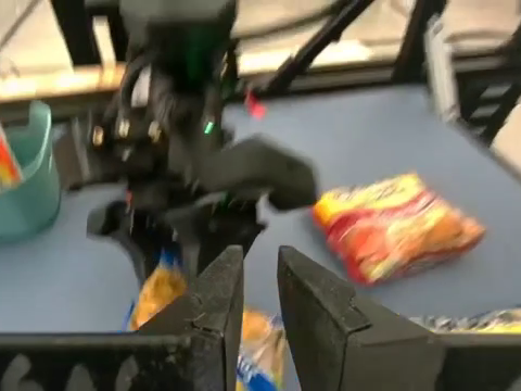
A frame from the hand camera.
Would you say the blue-trimmed Maruchan packet seen at (513,320) is left or right of the gripper? Going by the photo, right.
How much distance separates the camera from the blue-trimmed Maruchan packet seen at (513,320)? I need it in m. 0.261 m, roughly.
how far up or down should you move the gripper, in its own frame, to line up on the blue-trimmed Maruchan packet seen at (513,320)? I need it in m. Should be 0.120 m down.
